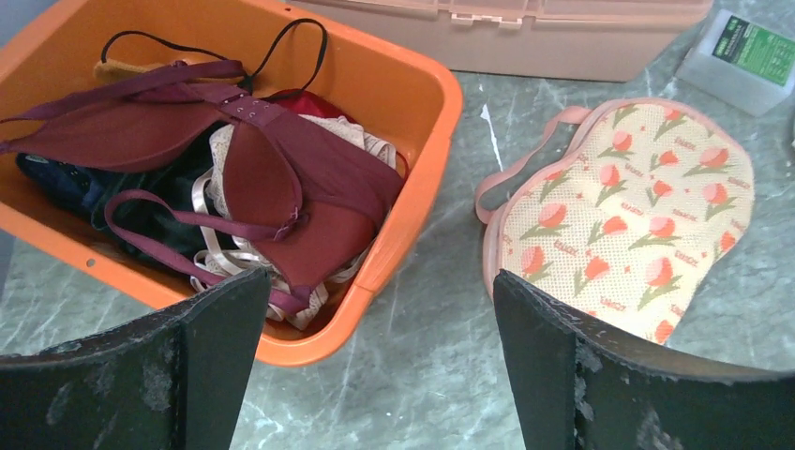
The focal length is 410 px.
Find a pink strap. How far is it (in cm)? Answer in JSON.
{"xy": [572, 114], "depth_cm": 45.4}
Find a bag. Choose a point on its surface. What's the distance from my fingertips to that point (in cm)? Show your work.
Where the fingertips would meet: at (379, 275), depth ≈ 14.9 cm
Bag: at (614, 230), depth ≈ 37.9 cm
Forward = object depth - fingertip depth = 37.9 - 14.9 = 23.0 cm
Right of the fingertips ≈ 21.2 cm
Down from the fingertips ≈ -1.5 cm
Distance = √(forward² + right² + down²) = √(23.0² + 21.2² + (-1.5)²) = 31.3 cm
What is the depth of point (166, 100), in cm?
32.4
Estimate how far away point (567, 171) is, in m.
0.40
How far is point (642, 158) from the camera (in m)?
0.42
